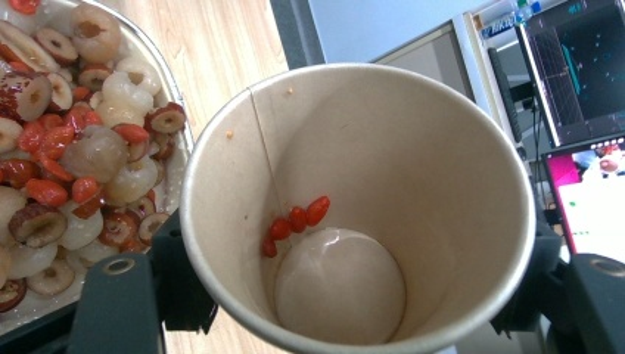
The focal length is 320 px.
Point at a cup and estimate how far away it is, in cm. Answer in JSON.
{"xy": [411, 161], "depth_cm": 10.5}
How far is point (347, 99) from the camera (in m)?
0.099
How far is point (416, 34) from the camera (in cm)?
131.8
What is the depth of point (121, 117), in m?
0.136
